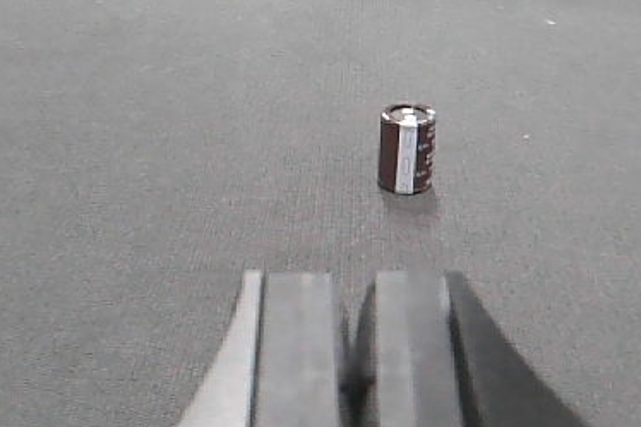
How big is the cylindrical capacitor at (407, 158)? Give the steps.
True size ≈ 4.9 cm
Edges: (407, 105), (407, 192)
Size in the image = 192 - 105 = 87 px
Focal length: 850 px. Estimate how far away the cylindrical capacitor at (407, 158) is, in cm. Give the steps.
Depth = focal length × true size / size in the image = 850 × 4.9 / 87 = 47.9 cm
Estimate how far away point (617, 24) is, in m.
0.780
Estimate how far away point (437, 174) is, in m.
0.499
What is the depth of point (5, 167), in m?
0.482
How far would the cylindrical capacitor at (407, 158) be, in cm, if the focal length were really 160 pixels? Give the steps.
Depth = focal length × true size / size in the image = 160 × 4.9 / 87 = 9.0 cm
